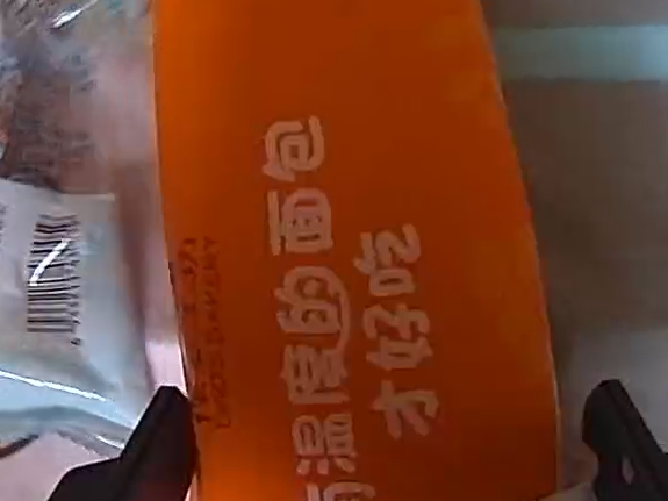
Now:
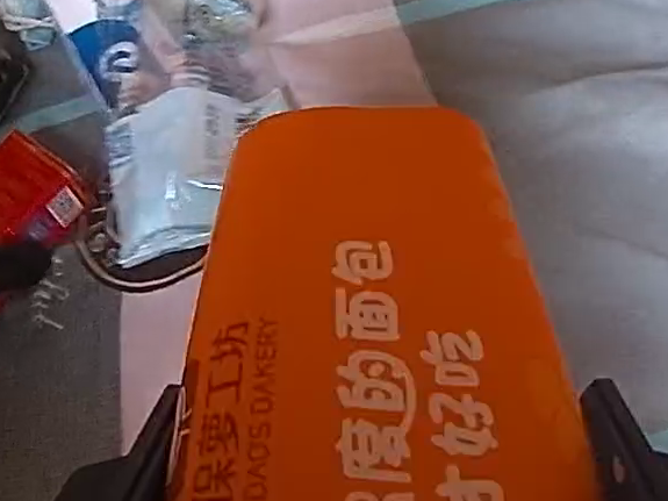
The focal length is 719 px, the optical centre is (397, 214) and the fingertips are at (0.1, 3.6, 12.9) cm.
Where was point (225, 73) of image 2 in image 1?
[42, 128]
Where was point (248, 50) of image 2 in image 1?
[109, 63]
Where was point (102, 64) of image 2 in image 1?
out of view
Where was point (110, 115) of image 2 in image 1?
out of view
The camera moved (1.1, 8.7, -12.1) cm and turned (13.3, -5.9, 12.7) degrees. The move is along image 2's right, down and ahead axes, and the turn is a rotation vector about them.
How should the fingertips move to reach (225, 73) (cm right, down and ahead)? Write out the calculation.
Same point in image 1: (42, 128)
Lens distortion: large, but it mostly cancels out here
Without the rotation = (42, 128) rotated by (-13.3, 5.9, -12.7) degrees = (135, 364)
Disparity in y = 364 − 73 = 291 px
Pixels from centre = 364 − 214 = 150 px
Depth = (focal length × move down − pixels from centre × move ahead) ÷ disparity = (719 × 8.7 − 150 × (-12.1)) ÷ 291 = (6255.3 − (-1815)) ÷ 291 = 8070.3 ÷ 291 = 27.7 cm
Right of the camera ≈ -6.9 cm
Down from the camera ≈ -5.6 cm
From the fingertips = (right, down, depth) − fingertips = (-6.9, -5.6, 27.7) − (0.1, 3.6, 12.9) = (-7.0, -9.2, 14.8) cm
Between the fingers? no
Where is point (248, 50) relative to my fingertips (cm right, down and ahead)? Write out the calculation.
Same point in image 1: (109, 63)
Lens distortion: large, but it mostly cancels out here
Without the rotation = (109, 63) rotated by (-13.3, 5.9, -12.7) degrees = (188, 289)
Disparity in y = 289 − 50 = 239 px
Pixels from centre = 289 − 214 = 75 px
Depth = (focal length × move down − pixels from centre × move ahead) ÷ disparity = (719 × 8.7 − 75 × (-12.1)) ÷ 239 = (6255.3 − (-907.5)) ÷ 239 = 7162.8 ÷ 239 = 30.0 cm
Right of the camera ≈ -6.5 cm
Down from the camera ≈ -7.1 cm
From the fingertips = (right, down, depth) − fingertips = (-6.5, -7.1, 30.0) − (0.1, 3.6, 12.9) = (-6.6, -10.7, 17.1) cm
Between the fingers? no
